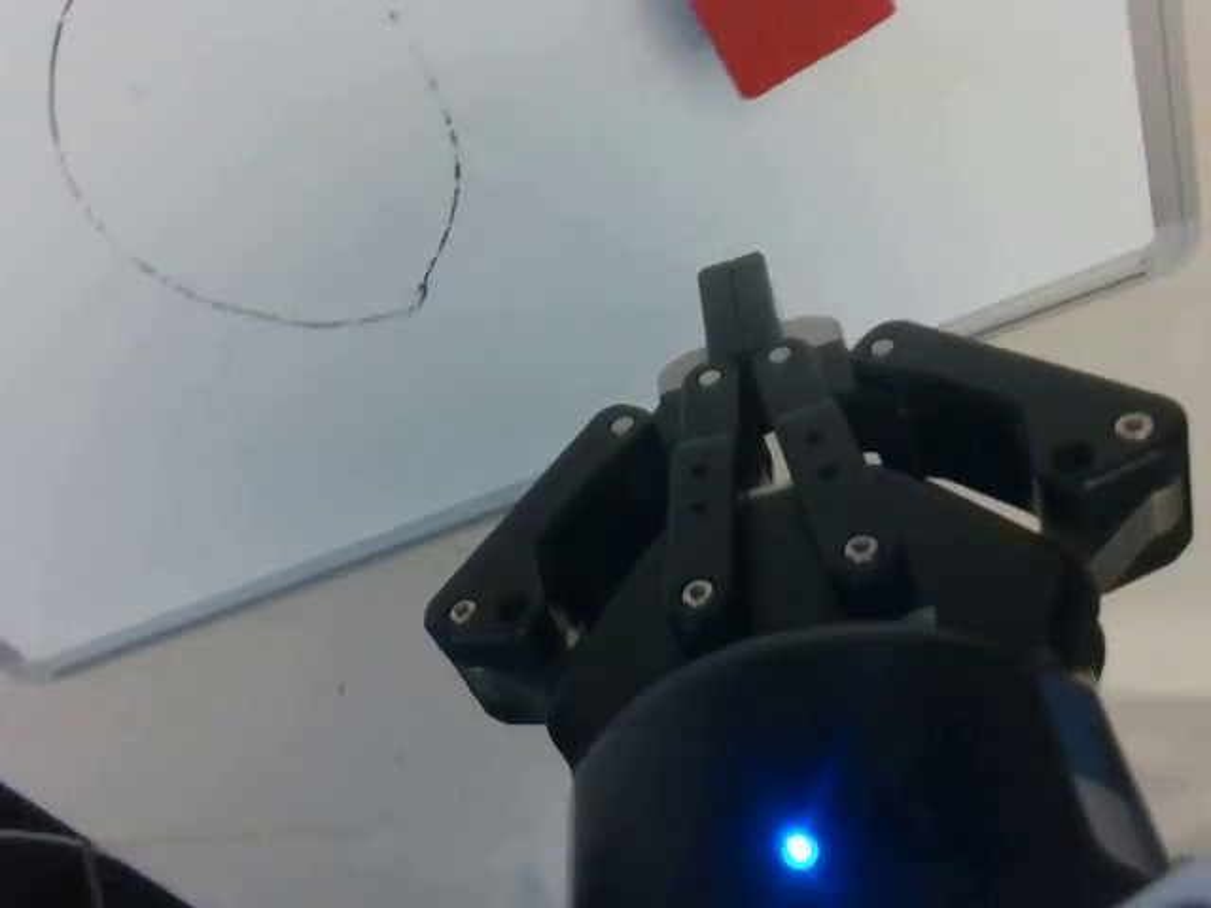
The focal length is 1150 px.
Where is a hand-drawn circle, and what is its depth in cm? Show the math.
Location: (248, 173)
Edge pixels: (67, 160), (453, 160)
Apparent span = 453 - 67 = 386 px
Physical span ~ 13.2 cm
Distance = focal length * physical span / apparent span = 1150 * 13.2 / 386 = 39.3 cm
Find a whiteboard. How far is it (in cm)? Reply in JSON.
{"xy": [228, 473], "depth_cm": 51.1}
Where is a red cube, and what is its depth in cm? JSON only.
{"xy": [788, 36], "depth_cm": 33.0}
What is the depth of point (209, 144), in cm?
39.9
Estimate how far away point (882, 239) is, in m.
0.446
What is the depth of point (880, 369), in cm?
18.3
